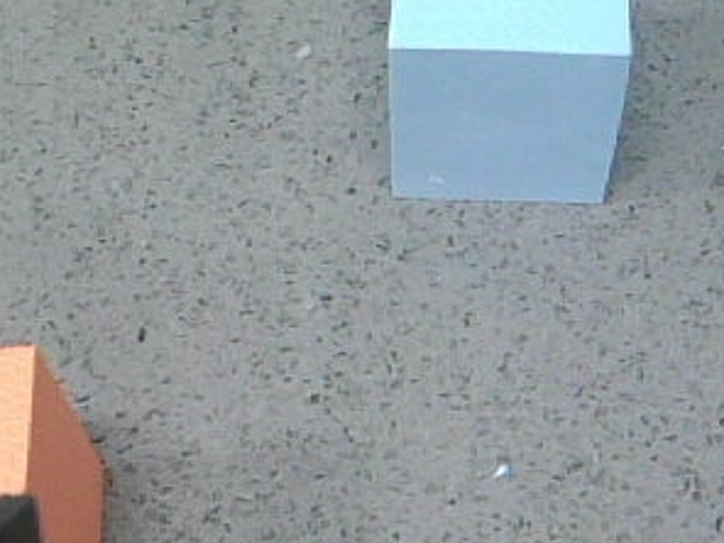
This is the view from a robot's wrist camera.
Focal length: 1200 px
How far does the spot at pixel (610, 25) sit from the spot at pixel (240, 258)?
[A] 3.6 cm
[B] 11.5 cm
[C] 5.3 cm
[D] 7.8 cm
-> B
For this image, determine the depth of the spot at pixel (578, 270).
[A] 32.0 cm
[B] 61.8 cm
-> A
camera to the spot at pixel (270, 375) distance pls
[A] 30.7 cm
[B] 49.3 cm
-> A
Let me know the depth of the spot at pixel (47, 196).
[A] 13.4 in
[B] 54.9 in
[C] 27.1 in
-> A
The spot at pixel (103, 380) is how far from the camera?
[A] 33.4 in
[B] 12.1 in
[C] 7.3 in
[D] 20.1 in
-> B
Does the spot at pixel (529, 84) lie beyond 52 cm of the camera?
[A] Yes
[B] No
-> B
